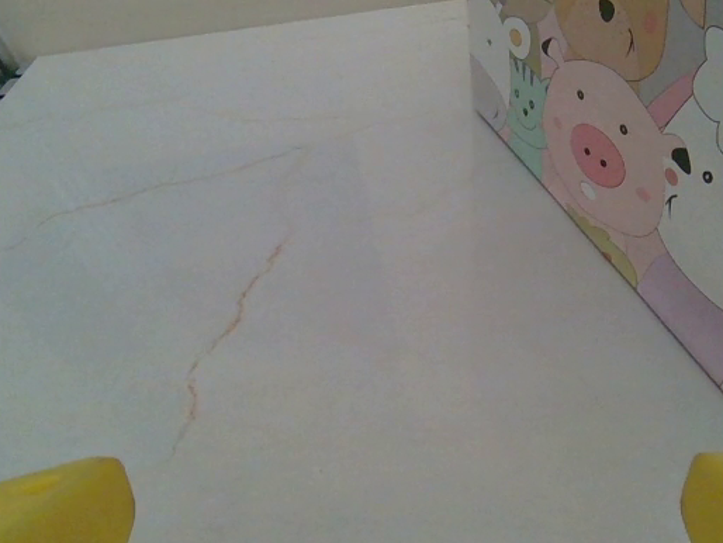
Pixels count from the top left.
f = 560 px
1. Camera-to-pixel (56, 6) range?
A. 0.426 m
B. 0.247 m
A. 0.426 m
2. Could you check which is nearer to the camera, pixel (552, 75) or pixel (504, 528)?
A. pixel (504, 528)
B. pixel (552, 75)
A. pixel (504, 528)
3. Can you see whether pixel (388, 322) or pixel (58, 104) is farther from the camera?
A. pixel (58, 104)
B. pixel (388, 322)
A. pixel (58, 104)
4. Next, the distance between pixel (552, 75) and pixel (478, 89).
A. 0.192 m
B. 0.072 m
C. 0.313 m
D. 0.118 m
B. 0.072 m
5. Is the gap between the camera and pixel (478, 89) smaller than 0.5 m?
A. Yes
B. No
A. Yes
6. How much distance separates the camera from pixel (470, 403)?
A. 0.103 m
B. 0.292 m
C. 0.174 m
C. 0.174 m
